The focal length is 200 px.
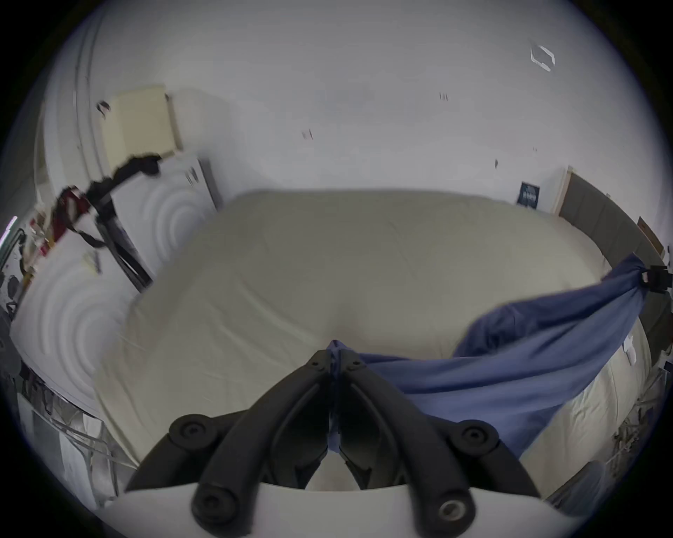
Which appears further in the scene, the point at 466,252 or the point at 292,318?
the point at 466,252

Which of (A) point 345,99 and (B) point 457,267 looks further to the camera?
(A) point 345,99

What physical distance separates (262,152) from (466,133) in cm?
102.5

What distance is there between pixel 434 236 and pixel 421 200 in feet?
0.899

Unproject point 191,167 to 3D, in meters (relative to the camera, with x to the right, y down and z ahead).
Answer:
(-0.733, -0.519, 0.742)

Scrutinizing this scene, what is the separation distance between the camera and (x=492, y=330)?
292 millimetres

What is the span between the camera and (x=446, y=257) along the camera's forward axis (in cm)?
46.8

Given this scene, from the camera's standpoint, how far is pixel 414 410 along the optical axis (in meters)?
0.056

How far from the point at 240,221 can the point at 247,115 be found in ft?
1.949

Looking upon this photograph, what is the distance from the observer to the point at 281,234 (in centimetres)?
59.8

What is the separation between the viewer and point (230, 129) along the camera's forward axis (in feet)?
2.557

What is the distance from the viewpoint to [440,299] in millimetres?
373

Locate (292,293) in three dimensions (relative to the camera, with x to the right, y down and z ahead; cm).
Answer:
(-9.6, 5.0, 41.6)

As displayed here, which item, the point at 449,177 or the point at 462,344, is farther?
the point at 449,177

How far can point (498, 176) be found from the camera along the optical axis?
75.7cm

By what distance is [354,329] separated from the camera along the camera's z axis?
0.344 meters

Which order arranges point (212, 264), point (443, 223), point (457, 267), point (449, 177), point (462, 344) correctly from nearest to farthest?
point (462, 344) < point (457, 267) < point (212, 264) < point (443, 223) < point (449, 177)

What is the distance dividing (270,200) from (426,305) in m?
0.769

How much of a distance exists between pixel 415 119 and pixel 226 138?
0.963 m

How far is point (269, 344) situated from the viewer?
332 mm

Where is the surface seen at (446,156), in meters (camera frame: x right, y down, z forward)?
(0.532, -0.553, 0.769)

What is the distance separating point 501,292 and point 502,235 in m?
0.304

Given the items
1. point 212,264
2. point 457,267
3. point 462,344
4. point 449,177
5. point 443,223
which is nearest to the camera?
point 462,344
